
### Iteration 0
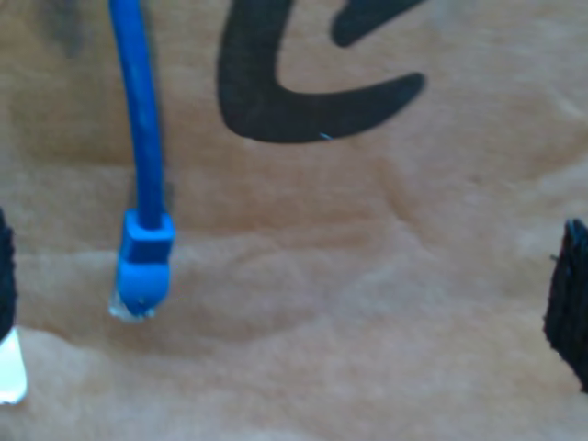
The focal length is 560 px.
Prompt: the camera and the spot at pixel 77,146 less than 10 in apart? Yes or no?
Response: Yes.

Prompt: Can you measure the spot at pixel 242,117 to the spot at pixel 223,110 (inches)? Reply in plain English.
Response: From the spot at pixel 242,117 to the spot at pixel 223,110 it is 0.2 in.

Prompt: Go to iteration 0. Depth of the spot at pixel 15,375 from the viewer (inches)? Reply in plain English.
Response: In camera coordinates, the spot at pixel 15,375 has a depth of 7.2 in.


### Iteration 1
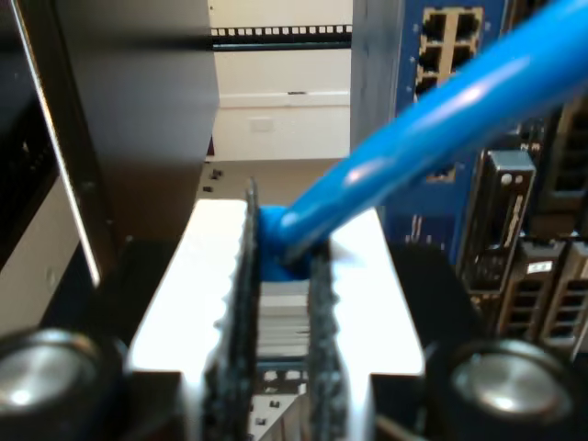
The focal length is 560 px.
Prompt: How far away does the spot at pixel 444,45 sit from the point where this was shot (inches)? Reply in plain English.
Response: The spot at pixel 444,45 lies at roughly 10.1 in from the camera.


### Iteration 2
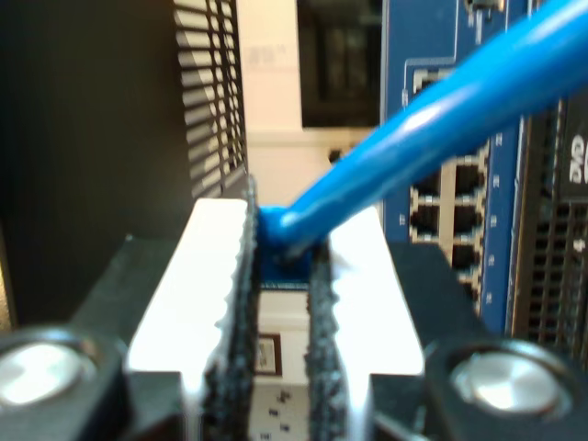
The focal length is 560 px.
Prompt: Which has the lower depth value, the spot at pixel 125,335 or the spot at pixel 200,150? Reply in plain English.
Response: Weighing the spot at pixel 125,335 against the spot at pixel 200,150 for camera distance, the nearer is the spot at pixel 125,335.

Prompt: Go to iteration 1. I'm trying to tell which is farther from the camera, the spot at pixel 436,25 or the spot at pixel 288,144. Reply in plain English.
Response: When the spot at pixel 436,25 and the spot at pixel 288,144 are compared by camera distance, the farther is the spot at pixel 288,144.

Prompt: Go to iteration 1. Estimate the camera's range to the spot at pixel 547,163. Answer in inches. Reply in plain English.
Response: Seen from the camera, the spot at pixel 547,163 lies at a depth of 10.9 in.

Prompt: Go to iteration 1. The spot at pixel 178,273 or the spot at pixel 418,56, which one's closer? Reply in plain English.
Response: In the comparison between the spot at pixel 418,56 and the spot at pixel 178,273, the closer to the camera is the spot at pixel 178,273.

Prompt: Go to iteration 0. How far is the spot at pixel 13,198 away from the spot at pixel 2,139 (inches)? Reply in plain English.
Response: The vector from the spot at pixel 13,198 to the spot at pixel 2,139 has a length of 0.7 in.

